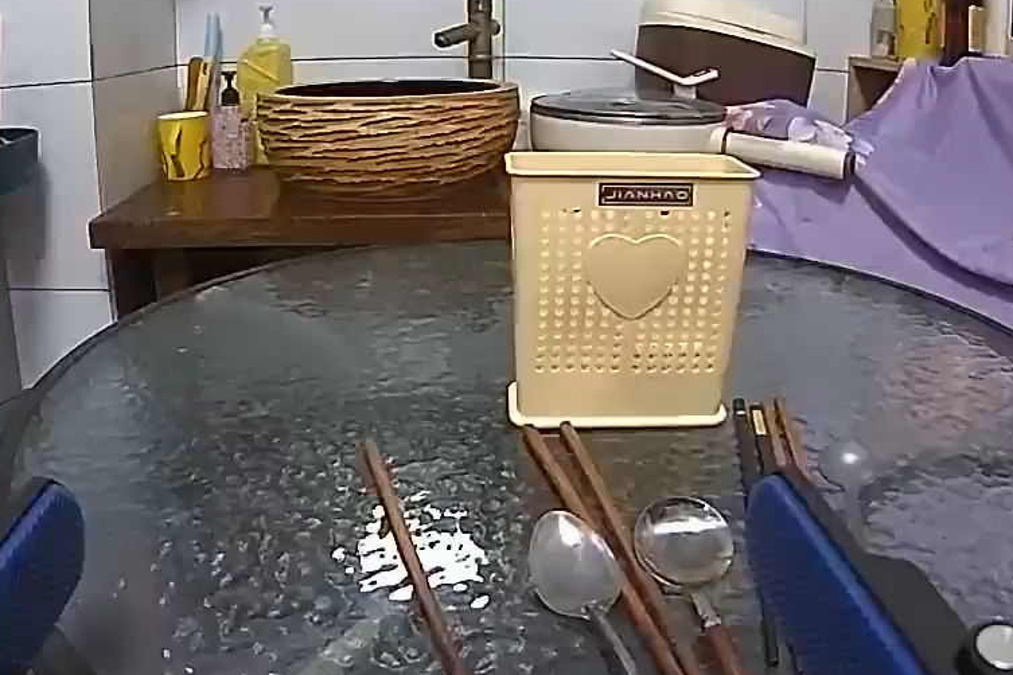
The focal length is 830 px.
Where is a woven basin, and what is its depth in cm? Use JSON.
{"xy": [349, 139], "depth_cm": 106.4}
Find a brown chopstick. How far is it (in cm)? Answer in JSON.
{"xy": [370, 460], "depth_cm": 45.0}
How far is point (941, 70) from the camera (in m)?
1.13
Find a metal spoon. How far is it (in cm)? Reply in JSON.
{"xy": [572, 569], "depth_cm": 32.5}
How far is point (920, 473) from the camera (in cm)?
39.8
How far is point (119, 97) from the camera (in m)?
1.17
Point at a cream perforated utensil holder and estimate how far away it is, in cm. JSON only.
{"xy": [624, 248], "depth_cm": 45.0}
